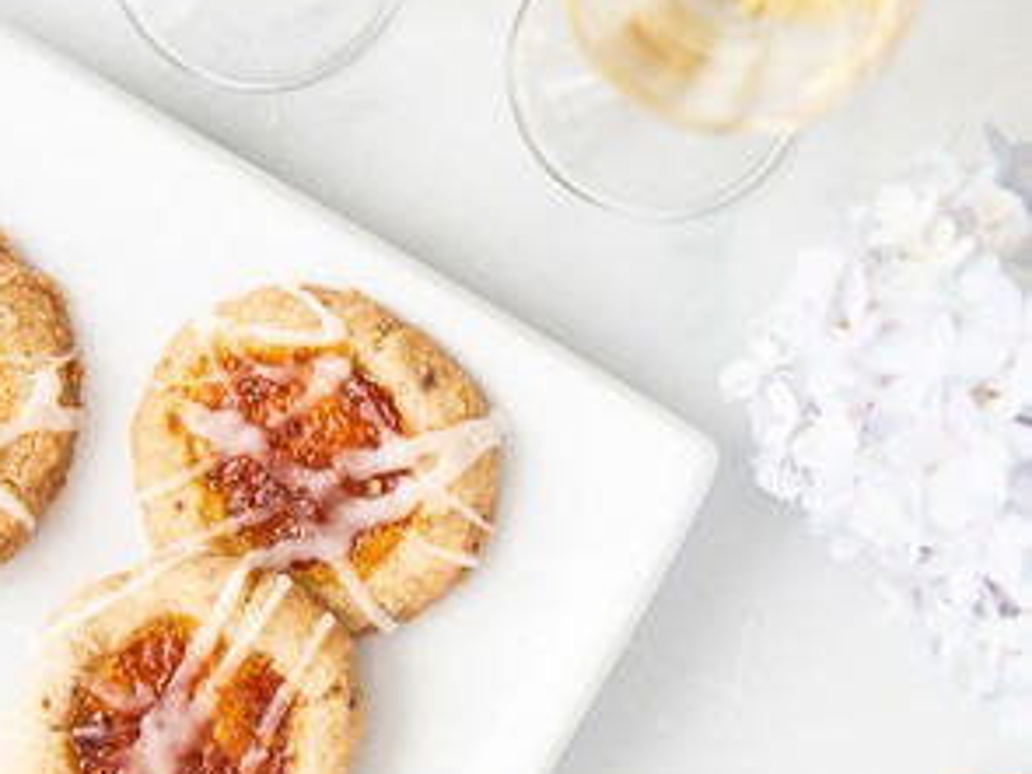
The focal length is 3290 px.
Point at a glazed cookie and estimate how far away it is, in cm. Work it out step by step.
Position in the image: (320, 450)
Edges: (159, 369), (488, 534)
Span in the image = sqrt((488 - 159)**2 + (534 - 369)**2) = 368 px
True span ~ 6.4 cm
Depth = focal length * true span / span in the image = 3290 * 6.4 / 368 = 57.2 cm
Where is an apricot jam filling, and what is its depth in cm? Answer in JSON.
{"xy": [180, 740], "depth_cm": 56.8}
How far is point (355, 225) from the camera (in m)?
0.574
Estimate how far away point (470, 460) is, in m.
0.569
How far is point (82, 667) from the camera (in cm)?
56.8
